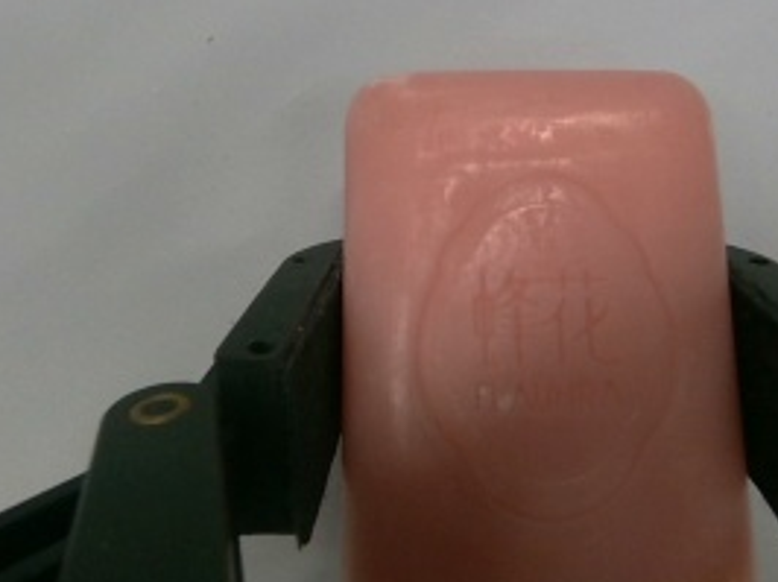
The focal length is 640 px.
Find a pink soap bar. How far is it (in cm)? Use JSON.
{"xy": [545, 460], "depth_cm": 7.6}
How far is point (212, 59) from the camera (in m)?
0.116
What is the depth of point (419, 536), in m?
0.076
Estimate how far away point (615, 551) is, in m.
0.076
